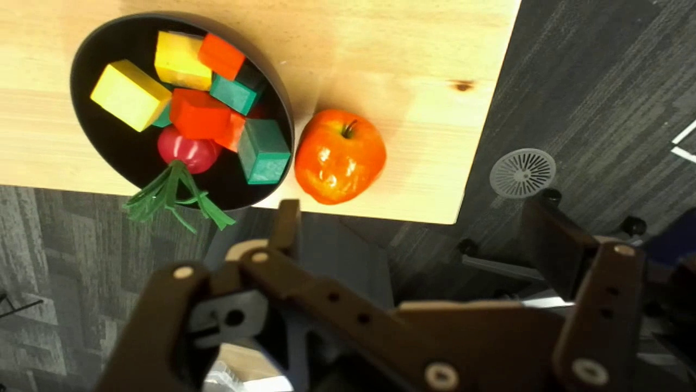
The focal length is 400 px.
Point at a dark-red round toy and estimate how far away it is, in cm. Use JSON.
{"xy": [188, 149], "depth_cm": 36.0}
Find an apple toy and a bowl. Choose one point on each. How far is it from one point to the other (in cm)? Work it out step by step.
Apple toy: at (340, 156), depth ≈ 35.0 cm
Bowl: at (119, 149), depth ≈ 36.9 cm
Gap in the image plane ≈ 20.5 cm
Depth gap = 36.9 - 35.0 = 1.9 cm
Distance = sqrt(gap in the image plane^2 + depth gap^2) = sqrt(20.5^2 + 1.9^2) = 20.6 cm
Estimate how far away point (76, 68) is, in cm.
29.5
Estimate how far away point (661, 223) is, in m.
1.630
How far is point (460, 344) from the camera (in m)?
0.083
